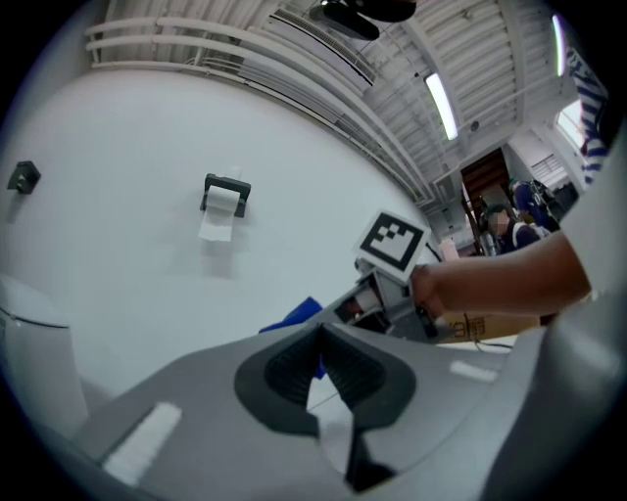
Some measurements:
estimated depth of the surface at [443, 293] - 4.9 in
camera range to the surface at [424, 242] - 5.0 in
the cloth near [294, 315] depth (from camera) - 7.5 in
estimated depth of the surface at [434, 219] - 155.1 in
closer to viewer the surface at [189, 198] vs the surface at [439, 213] - The surface at [189, 198]
lens-to-surface at [313, 190] distance - 35.4 in
direct distance the surface at [259, 234]–the cloth near [294, 315] - 18.3 in
the surface at [259, 234] range from camera - 22.8 in
